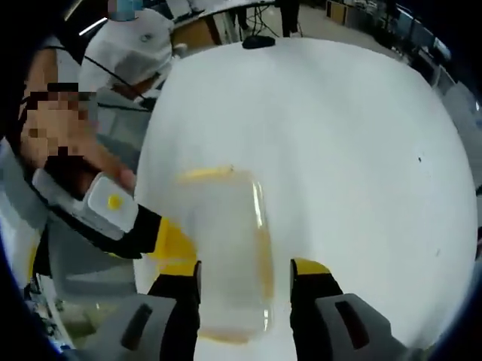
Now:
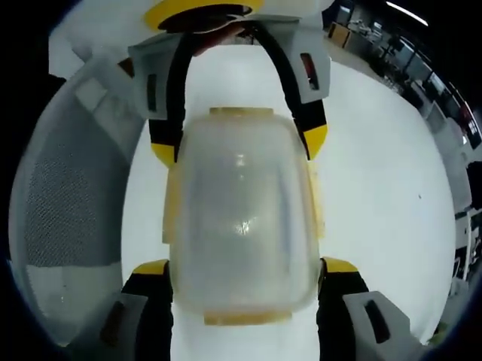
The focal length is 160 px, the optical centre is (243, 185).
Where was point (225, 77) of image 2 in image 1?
[202, 80]
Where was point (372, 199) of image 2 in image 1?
[343, 162]
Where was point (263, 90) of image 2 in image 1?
[231, 84]
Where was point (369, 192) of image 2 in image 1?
[339, 154]
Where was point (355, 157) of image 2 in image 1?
[320, 123]
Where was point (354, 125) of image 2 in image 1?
[324, 94]
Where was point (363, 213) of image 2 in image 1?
[330, 176]
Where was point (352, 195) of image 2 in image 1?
[315, 159]
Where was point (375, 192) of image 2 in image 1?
[348, 155]
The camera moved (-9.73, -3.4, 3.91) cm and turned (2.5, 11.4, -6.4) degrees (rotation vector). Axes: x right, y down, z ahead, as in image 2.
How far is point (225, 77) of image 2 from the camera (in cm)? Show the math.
Match in image 1: (202, 80)
Lens distortion: too large to triangulate
Estimated depth: about 27.2 cm
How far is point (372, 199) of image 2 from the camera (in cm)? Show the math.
Match in image 1: (343, 162)
Lens distortion: too large to triangulate
Estimated depth: about 19.6 cm
